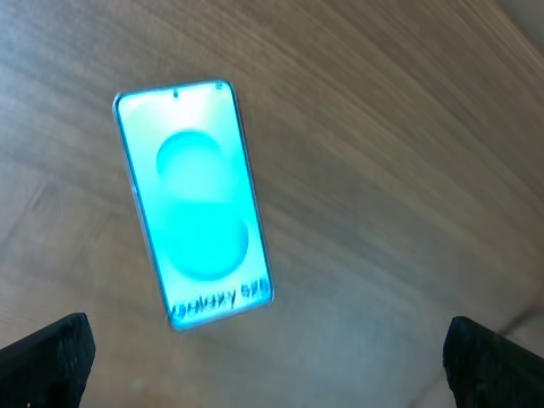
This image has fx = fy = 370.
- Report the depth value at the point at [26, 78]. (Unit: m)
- Close to 0.197m.
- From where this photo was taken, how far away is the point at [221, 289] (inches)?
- 9.2in.
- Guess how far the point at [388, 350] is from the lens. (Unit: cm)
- I'd estimate 29.3cm.
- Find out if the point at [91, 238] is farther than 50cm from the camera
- No
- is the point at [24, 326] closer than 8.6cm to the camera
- No
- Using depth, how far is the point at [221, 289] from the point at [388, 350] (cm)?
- I'd say 15.2cm.
